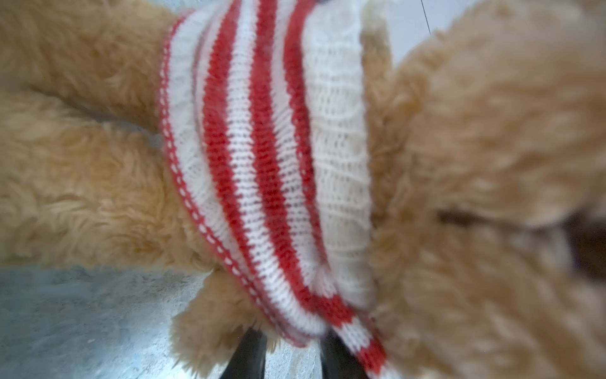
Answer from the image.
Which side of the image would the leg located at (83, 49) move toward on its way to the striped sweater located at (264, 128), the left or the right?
Right
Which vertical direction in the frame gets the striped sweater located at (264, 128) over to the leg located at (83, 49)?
Up
